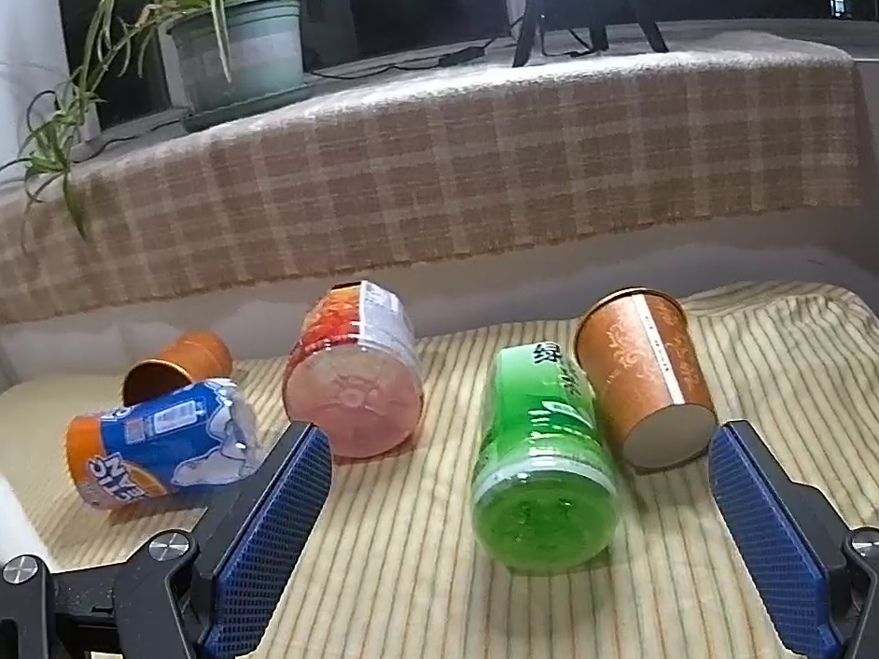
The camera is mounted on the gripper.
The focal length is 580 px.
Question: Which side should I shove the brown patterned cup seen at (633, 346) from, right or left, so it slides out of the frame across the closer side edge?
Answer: left

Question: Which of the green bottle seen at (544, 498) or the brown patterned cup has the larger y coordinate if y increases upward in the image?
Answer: the brown patterned cup

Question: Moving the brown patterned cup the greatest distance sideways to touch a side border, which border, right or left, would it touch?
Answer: left

